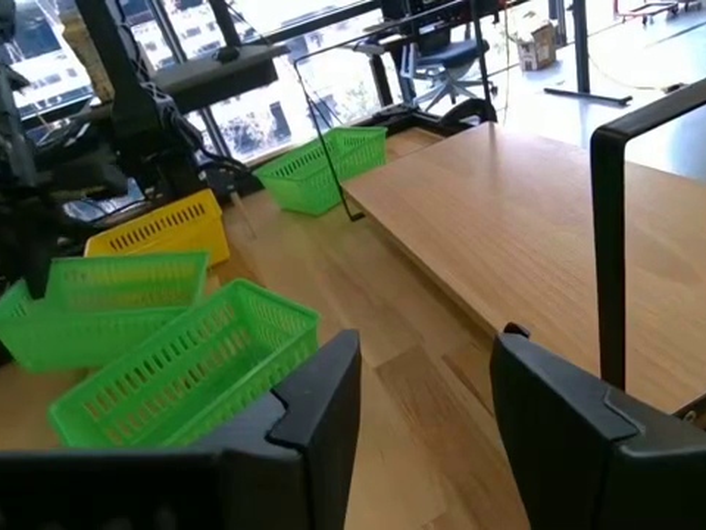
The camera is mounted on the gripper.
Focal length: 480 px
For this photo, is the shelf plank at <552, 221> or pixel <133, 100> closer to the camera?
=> Going with the shelf plank at <552, 221>.
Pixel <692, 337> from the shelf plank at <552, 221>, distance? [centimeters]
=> About 13.9 centimeters.
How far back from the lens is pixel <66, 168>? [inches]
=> Maybe 16.7 inches.
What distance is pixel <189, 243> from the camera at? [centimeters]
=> Around 53.3 centimeters.
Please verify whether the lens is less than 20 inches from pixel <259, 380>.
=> yes
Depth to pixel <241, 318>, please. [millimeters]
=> Pixel <241, 318> sits about 381 millimeters away.
